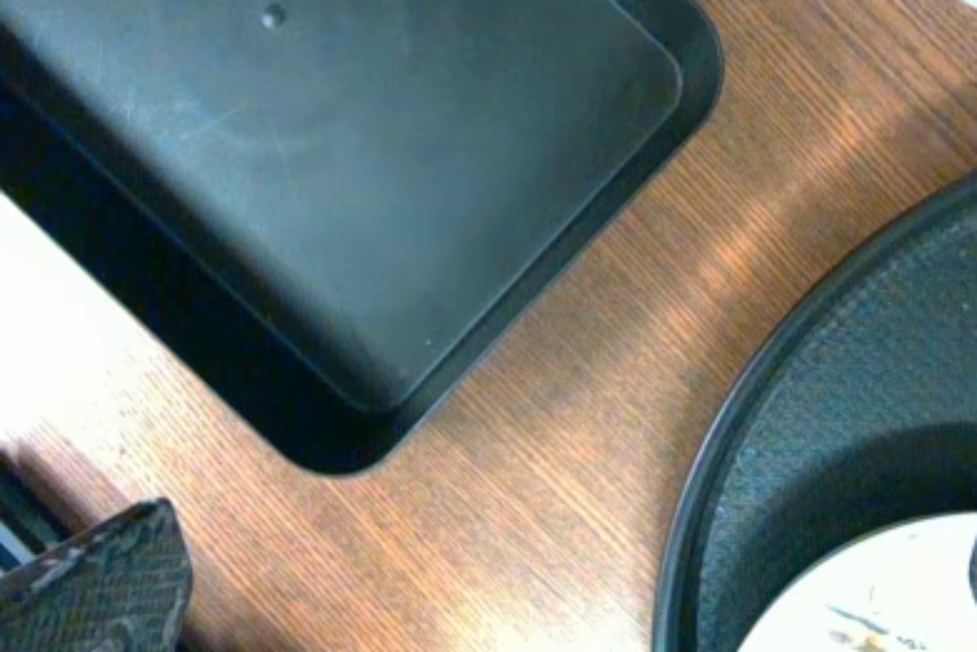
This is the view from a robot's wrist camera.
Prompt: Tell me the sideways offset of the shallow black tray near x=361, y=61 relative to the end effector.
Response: 7.8 cm left

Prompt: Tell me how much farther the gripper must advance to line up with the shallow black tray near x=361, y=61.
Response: 20.9 cm

